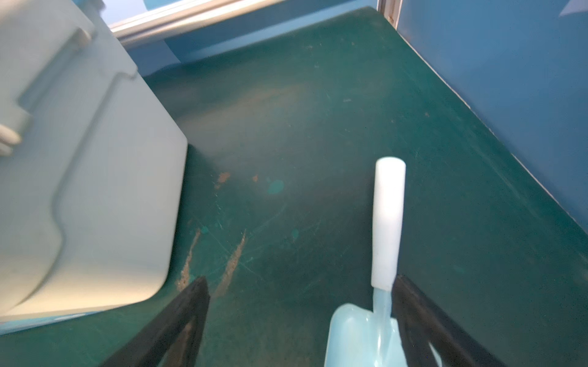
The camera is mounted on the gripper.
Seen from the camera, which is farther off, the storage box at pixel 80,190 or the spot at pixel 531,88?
spot at pixel 531,88
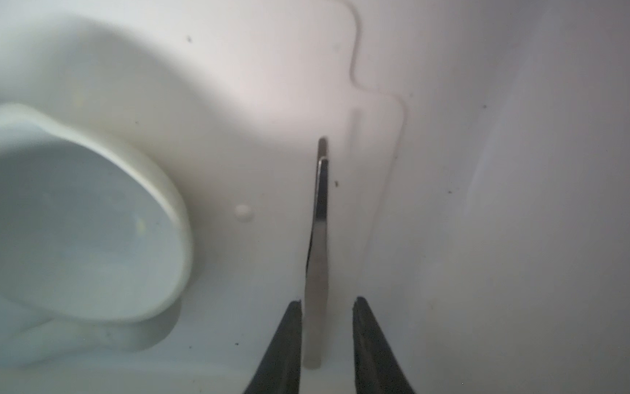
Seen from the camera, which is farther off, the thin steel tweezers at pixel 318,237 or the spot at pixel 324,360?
spot at pixel 324,360
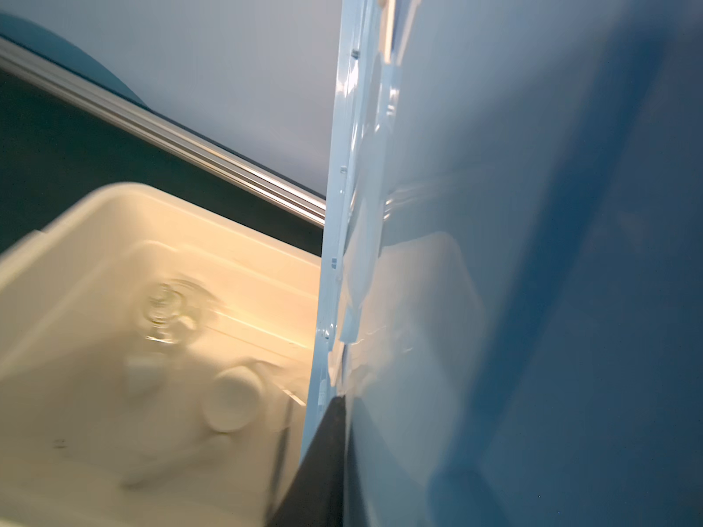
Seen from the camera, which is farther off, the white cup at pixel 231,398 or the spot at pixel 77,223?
white cup at pixel 231,398
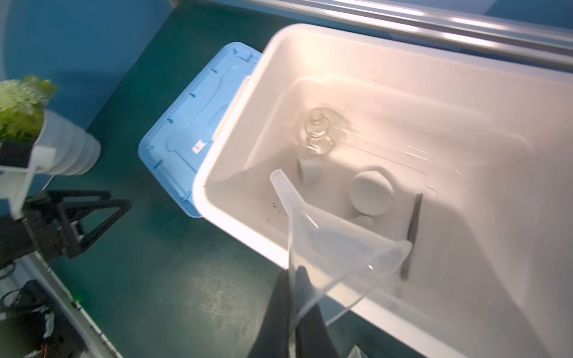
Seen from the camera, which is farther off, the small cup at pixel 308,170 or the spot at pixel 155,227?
spot at pixel 155,227
